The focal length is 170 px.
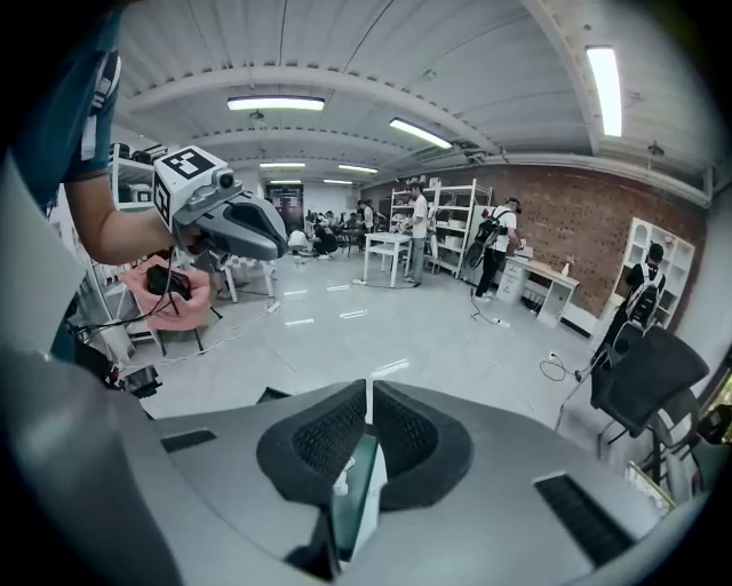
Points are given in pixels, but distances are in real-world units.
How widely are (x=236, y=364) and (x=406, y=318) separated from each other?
2171 mm

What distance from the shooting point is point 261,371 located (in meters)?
1.461

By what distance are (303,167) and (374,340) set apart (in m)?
7.375

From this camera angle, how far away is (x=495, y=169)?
321.3 centimetres

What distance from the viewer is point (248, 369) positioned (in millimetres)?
1450

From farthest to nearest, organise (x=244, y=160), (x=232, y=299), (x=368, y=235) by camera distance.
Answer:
(x=244, y=160) > (x=368, y=235) > (x=232, y=299)

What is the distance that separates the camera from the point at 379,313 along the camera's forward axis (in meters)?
2.542

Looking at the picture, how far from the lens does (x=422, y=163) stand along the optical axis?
15.282ft

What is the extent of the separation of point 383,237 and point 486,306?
2333 mm

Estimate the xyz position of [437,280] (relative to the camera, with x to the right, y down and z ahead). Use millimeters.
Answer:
(1656, -290, 3883)

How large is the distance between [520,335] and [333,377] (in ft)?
8.687

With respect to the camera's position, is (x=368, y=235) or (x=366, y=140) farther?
(x=366, y=140)

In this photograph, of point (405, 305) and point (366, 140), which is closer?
point (405, 305)

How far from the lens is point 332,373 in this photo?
1534mm

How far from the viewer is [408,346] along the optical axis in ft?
6.277

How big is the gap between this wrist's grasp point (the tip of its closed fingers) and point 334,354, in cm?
178.9

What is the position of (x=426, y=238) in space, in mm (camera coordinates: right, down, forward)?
(1206, -1115, 3336)

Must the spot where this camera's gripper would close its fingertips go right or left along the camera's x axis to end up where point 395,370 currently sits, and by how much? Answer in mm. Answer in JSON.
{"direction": "right", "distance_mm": 284}

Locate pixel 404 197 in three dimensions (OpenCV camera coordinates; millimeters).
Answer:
(1426, -3647, 6015)

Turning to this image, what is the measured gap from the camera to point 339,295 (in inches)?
116.97

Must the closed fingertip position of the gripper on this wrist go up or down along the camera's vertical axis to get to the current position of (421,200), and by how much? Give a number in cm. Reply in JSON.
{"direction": "up", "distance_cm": 180.8}

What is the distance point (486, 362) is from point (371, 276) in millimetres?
2844

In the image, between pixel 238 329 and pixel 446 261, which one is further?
pixel 446 261

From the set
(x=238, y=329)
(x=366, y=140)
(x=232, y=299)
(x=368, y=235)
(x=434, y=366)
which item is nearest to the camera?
(x=434, y=366)

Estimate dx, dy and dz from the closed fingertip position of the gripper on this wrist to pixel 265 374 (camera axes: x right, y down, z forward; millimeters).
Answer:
(-959, 728, 1328)

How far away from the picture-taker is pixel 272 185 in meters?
6.366

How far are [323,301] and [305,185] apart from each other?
6273mm
